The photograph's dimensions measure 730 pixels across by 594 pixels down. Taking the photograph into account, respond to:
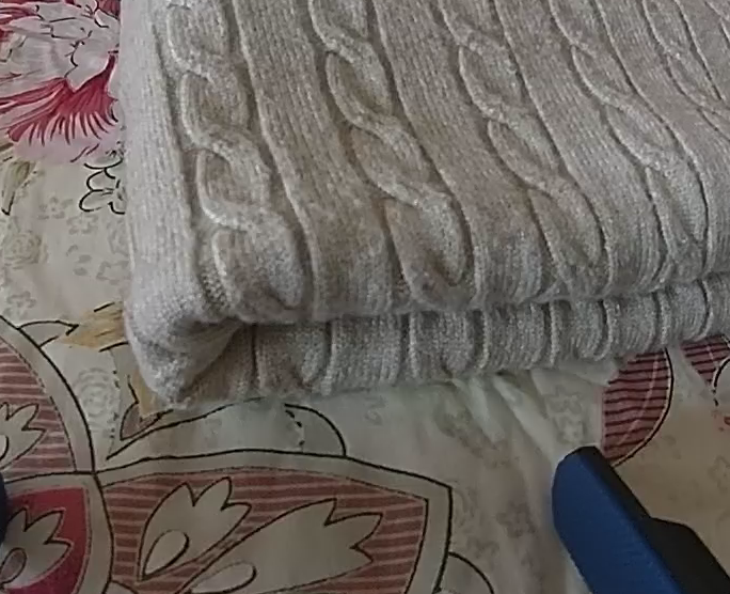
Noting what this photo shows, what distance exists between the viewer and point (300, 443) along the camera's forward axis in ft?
0.380

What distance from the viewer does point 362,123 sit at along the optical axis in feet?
0.380

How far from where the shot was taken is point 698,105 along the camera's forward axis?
13.3 cm

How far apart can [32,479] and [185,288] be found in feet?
0.163

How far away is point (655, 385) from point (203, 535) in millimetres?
96

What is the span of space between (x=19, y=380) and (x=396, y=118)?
0.089 meters

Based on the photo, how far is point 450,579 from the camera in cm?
10.2

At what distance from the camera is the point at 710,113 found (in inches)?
5.10

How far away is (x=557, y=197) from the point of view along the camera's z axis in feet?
0.376

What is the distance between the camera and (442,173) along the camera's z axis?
112 millimetres

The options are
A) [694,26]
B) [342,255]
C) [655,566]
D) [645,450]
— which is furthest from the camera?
[694,26]

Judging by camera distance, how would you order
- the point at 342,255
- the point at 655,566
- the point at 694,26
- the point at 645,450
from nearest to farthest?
the point at 655,566 < the point at 342,255 < the point at 645,450 < the point at 694,26

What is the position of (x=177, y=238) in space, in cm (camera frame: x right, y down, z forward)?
(-2.8, -0.9, 9.7)

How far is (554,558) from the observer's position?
106 mm

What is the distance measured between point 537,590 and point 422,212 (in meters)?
0.067

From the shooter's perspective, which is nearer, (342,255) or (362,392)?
(342,255)

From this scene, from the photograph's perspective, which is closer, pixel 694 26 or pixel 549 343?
pixel 549 343

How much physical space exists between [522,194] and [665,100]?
0.162ft

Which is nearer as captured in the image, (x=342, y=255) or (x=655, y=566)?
(x=655, y=566)

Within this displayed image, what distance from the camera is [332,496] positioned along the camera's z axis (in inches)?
4.34

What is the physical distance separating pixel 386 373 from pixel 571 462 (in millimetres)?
37

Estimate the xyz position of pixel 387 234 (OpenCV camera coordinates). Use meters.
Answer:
(0.004, -0.010, 0.103)

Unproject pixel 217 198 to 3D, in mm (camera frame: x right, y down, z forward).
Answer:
(-23, -16, 101)
